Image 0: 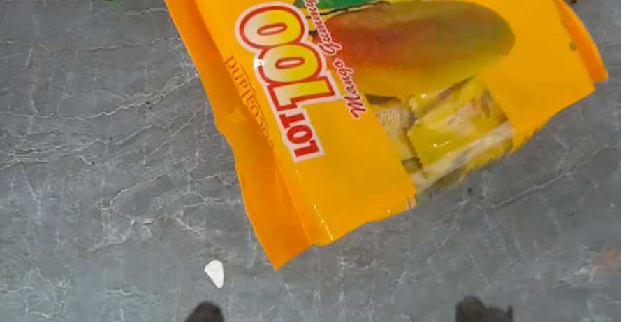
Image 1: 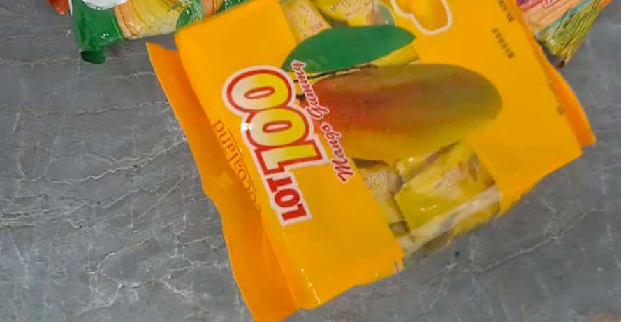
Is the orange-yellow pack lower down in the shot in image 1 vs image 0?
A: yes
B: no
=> A
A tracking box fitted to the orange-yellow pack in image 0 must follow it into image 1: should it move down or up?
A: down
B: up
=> A
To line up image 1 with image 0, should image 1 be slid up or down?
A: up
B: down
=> A
